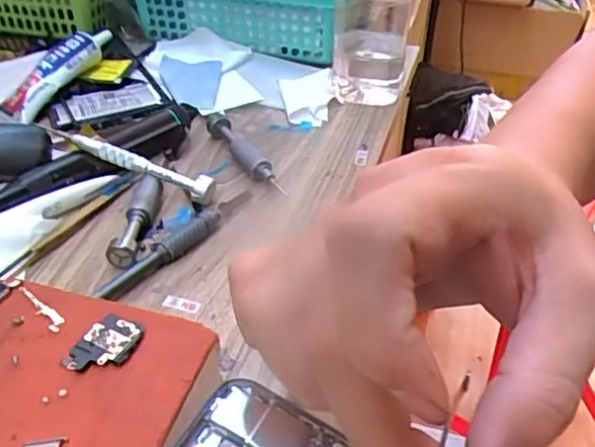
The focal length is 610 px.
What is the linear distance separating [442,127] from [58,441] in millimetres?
1494

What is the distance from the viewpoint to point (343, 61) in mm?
513

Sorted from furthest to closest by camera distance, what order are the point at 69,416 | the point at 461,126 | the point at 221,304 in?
the point at 461,126 → the point at 221,304 → the point at 69,416

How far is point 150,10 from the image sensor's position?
0.59m

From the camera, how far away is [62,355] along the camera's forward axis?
0.827 feet

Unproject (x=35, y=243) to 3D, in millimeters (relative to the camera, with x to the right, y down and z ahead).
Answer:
(-157, 12, 367)

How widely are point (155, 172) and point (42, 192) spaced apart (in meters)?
0.07

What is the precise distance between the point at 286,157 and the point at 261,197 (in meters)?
0.05

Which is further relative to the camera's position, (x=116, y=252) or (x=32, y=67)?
(x=32, y=67)

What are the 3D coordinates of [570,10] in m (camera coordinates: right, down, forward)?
(0.986, -0.768, 2.214)

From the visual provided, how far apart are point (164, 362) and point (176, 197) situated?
17.3cm

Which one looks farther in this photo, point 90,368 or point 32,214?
point 32,214

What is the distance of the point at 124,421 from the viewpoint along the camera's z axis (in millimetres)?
230

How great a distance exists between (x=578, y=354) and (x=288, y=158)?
301 mm

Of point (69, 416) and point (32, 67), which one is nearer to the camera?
point (69, 416)

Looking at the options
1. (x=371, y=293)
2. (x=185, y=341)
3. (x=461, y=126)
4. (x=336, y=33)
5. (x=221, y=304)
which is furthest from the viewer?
(x=461, y=126)

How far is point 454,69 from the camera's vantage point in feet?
6.69

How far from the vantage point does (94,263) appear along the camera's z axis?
358 mm

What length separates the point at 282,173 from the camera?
16.95 inches

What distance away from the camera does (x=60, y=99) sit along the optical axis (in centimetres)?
51.2

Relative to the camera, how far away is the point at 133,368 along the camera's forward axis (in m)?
0.25

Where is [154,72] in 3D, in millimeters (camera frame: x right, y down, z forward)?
(-124, -131, 532)

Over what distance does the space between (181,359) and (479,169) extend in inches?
5.71
